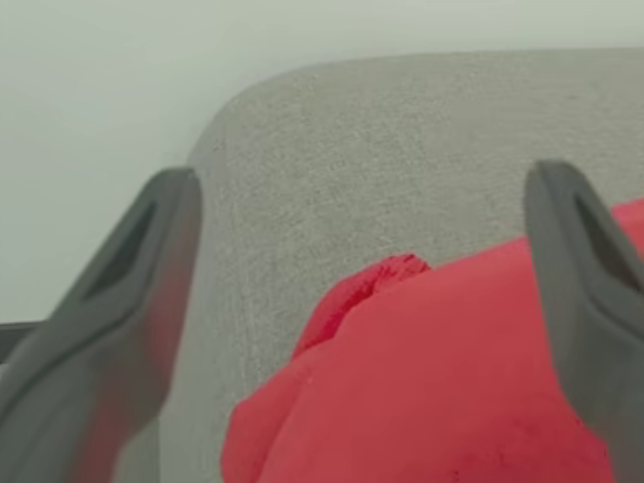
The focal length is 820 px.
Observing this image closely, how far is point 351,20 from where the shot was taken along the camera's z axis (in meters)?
0.536

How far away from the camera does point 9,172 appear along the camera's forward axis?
605 mm

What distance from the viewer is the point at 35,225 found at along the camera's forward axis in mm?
648

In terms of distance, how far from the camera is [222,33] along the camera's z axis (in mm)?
535

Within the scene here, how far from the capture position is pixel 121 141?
59.5 cm

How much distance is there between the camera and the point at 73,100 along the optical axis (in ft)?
1.846
